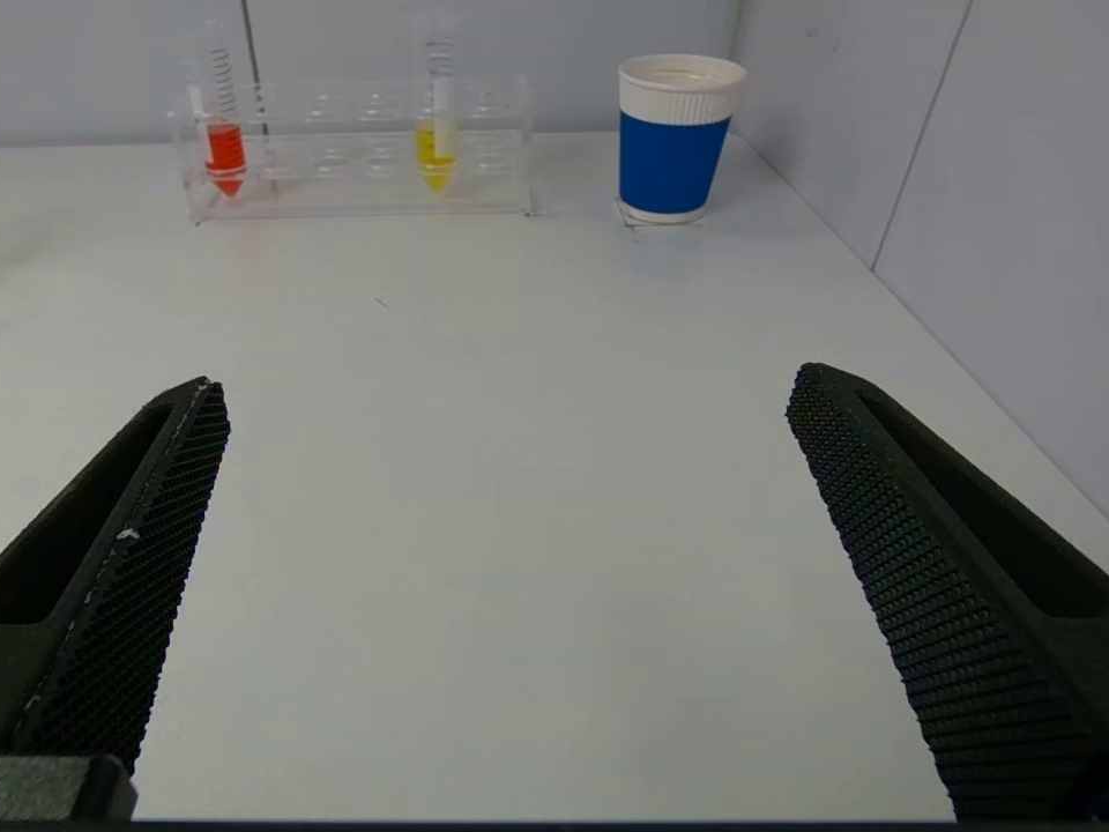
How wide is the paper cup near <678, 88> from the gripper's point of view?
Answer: Roughly 0.063 m.
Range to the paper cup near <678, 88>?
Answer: Roughly 0.443 m.
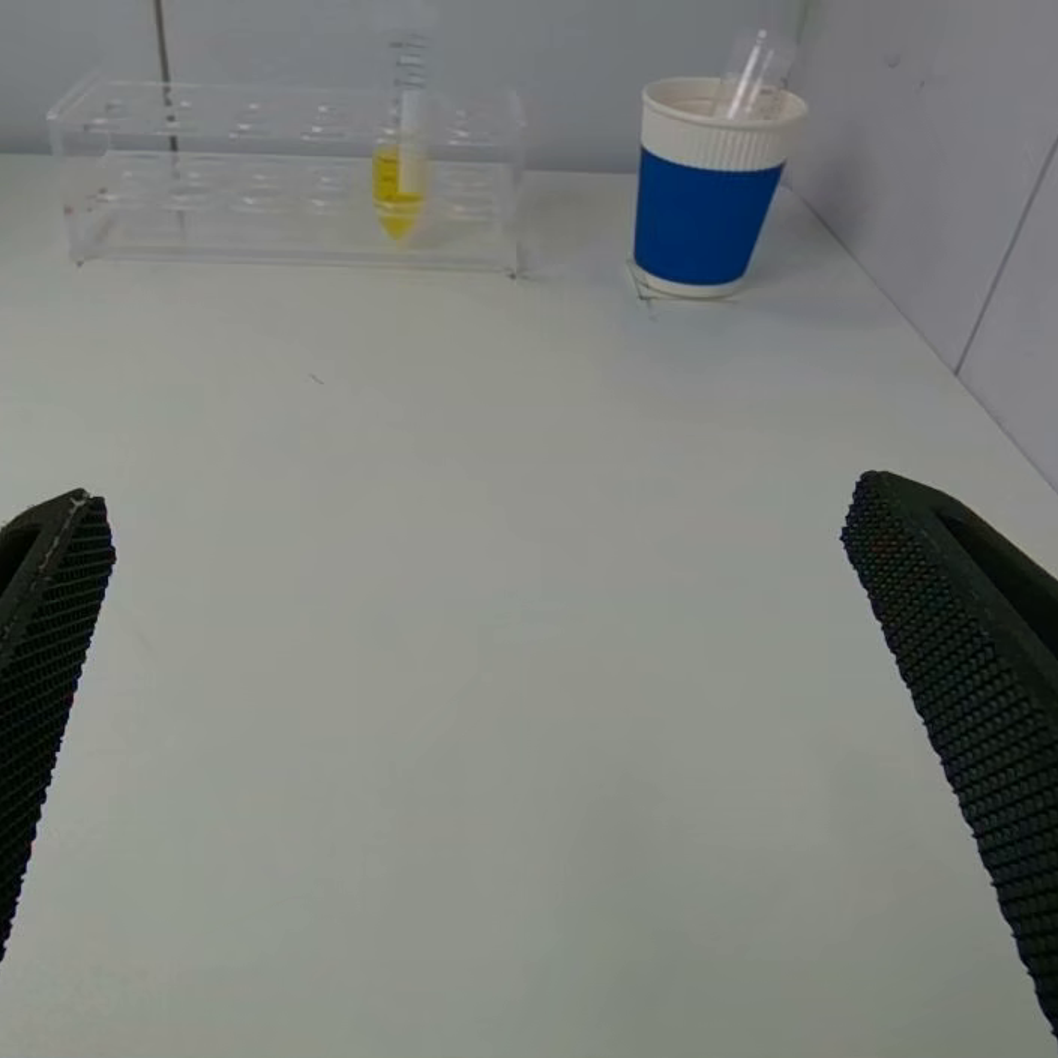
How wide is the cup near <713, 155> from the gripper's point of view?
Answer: Roughly 0.063 m.
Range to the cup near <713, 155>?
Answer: Roughly 0.450 m.
